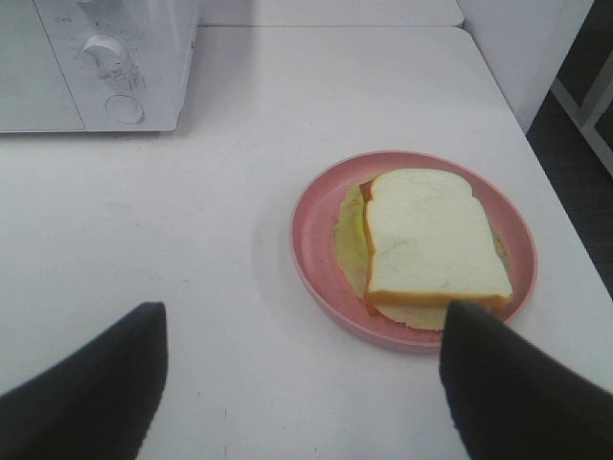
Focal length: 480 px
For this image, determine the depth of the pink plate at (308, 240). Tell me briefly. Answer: 43.2cm from the camera.
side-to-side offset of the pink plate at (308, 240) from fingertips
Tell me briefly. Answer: From here, 0.8cm right.
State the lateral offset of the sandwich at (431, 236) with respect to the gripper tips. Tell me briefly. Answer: Roughly 10.6cm right.
